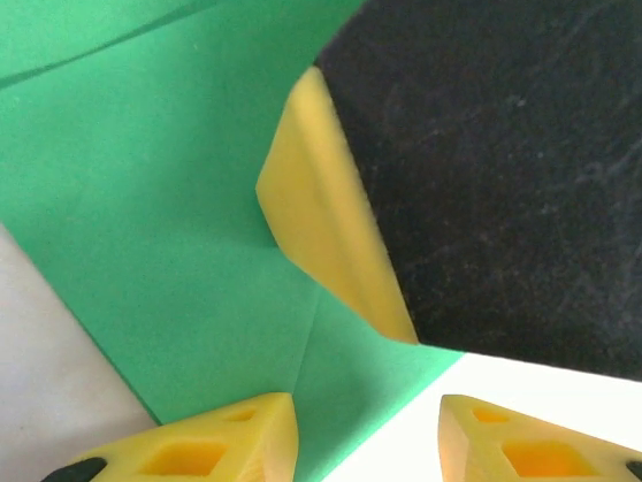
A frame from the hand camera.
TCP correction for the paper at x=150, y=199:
36 millimeters left; 46 millimeters up
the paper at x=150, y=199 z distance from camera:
76 millimeters
